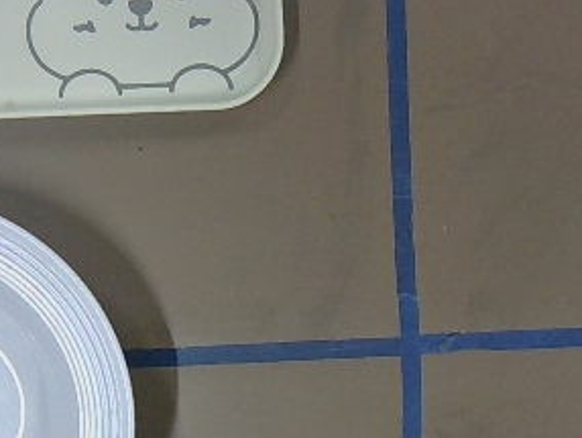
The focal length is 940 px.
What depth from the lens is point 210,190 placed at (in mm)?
486

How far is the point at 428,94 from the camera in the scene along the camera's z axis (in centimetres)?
48.0

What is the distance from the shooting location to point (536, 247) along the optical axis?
478 mm

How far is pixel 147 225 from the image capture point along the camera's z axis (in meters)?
0.487

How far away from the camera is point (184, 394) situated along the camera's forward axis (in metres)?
0.487

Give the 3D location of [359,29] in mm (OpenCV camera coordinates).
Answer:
(34, -94, 482)

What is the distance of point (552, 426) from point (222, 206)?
20.5 centimetres

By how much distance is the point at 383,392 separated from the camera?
482 millimetres

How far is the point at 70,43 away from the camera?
0.487 metres

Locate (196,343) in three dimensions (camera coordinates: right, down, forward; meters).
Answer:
(-0.049, 0.064, 0.486)

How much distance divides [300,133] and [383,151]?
0.043 metres

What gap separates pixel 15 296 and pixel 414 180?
8.13 inches

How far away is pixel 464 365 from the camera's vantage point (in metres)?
0.480

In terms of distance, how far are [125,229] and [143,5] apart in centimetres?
11.2

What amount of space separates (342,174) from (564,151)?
0.113 metres

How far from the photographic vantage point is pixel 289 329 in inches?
19.06

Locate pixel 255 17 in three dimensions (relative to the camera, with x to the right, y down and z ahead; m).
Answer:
(-0.017, -0.099, 0.482)

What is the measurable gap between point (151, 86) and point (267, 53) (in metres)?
0.061
